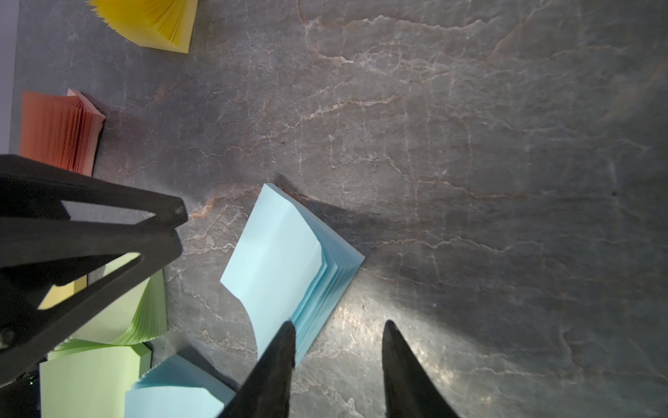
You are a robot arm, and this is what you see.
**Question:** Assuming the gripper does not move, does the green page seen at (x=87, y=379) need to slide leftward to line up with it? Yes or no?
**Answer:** No.

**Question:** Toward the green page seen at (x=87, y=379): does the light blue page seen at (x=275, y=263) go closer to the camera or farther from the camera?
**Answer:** Farther.

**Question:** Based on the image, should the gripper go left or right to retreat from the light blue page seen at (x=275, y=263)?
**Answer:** Right.

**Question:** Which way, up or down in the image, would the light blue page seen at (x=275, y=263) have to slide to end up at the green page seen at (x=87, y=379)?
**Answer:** Down.

